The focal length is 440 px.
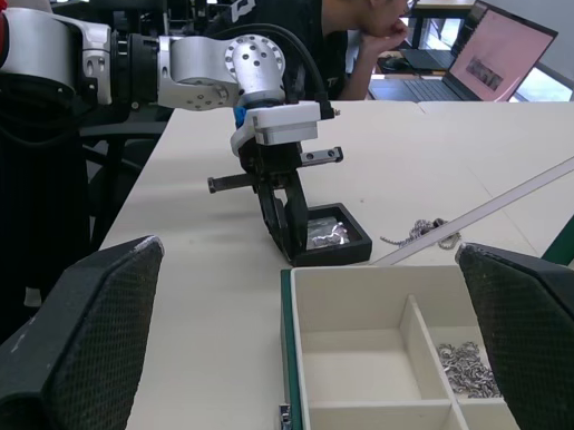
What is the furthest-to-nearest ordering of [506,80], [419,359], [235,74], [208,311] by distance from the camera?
[506,80], [235,74], [208,311], [419,359]

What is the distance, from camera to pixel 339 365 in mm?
279

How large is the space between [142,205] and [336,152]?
0.203 metres

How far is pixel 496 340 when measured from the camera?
0.088 m

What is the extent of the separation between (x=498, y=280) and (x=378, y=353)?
0.215m

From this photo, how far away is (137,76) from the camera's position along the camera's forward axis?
36.5 centimetres

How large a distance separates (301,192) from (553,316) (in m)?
0.298

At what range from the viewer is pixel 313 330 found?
0.978 ft

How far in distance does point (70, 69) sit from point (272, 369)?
0.902ft

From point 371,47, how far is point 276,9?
0.759ft

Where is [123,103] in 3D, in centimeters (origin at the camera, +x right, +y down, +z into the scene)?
(-14.5, -9.9, 38.1)

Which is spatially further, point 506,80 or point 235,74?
point 506,80

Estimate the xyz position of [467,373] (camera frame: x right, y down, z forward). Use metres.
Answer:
(0.113, 0.100, 0.272)

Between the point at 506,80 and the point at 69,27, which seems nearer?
the point at 69,27

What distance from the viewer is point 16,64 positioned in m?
0.310

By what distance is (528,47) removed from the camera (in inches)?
38.72

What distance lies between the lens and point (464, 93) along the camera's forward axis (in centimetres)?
112.5

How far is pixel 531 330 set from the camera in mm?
76

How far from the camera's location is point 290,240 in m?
0.365

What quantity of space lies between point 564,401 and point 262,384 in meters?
0.226

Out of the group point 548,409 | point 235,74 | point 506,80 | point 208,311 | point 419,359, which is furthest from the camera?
point 506,80

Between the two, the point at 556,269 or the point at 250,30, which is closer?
the point at 556,269

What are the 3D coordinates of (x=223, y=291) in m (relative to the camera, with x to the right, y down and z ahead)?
(-0.050, 0.061, 0.342)
